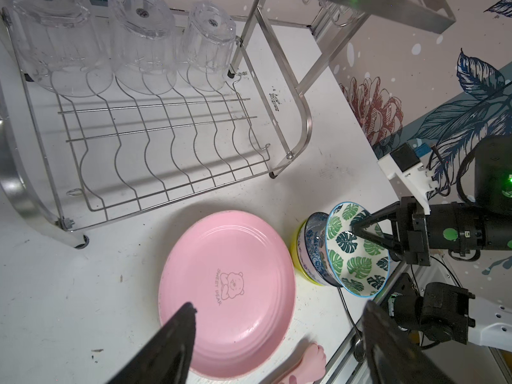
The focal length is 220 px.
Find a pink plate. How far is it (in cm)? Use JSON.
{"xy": [228, 269], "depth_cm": 32.4}
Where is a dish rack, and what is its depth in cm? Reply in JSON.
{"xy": [135, 152], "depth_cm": 32.9}
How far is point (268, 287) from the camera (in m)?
0.348
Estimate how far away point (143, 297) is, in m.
0.283
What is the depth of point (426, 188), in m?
0.273
